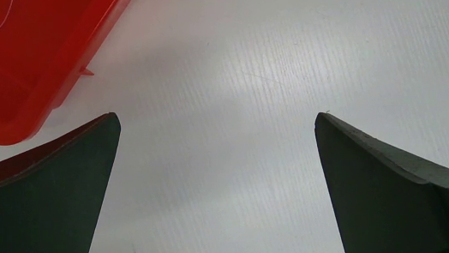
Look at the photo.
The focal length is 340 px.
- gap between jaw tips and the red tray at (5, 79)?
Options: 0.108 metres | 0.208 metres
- 0.208 metres
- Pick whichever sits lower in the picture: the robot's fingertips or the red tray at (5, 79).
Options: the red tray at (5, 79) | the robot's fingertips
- the robot's fingertips
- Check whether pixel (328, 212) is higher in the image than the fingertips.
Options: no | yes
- no
